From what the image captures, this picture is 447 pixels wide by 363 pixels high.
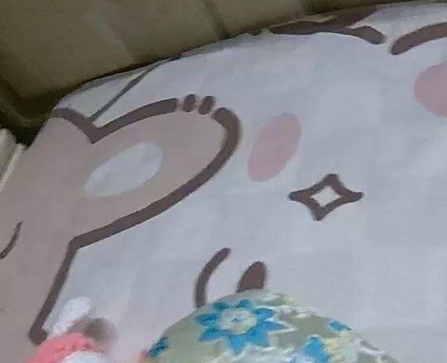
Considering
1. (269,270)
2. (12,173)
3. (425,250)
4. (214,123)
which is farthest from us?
(12,173)

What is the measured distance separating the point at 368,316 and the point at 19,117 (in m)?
0.446

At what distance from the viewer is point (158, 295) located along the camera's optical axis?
0.246 meters

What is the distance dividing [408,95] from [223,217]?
4.80 inches

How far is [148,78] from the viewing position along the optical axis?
1.237 feet

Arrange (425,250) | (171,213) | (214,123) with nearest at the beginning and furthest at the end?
(425,250)
(171,213)
(214,123)

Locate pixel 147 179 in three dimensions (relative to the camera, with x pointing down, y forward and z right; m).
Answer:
(-0.002, 0.309, -0.049)

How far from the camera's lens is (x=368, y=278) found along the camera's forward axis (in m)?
0.197

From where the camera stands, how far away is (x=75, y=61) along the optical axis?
431mm

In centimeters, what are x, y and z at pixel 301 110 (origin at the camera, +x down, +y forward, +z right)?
(-4.2, 28.0, 4.5)

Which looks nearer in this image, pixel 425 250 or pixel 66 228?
pixel 425 250

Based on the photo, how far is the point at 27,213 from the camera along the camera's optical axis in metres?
0.365

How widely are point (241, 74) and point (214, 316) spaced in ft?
0.661

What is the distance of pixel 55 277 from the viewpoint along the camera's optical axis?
0.300 metres

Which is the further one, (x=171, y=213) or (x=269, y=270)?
(x=171, y=213)

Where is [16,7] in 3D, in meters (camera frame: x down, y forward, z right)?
(-0.159, 0.384, -0.185)

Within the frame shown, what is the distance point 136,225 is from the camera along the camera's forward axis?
288mm

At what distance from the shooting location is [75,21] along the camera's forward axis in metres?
0.389

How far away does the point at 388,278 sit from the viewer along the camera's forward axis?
193 millimetres

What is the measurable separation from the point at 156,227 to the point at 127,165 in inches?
2.73

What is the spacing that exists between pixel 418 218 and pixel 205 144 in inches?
5.62

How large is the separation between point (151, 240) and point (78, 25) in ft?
0.737

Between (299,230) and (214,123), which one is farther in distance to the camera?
(214,123)
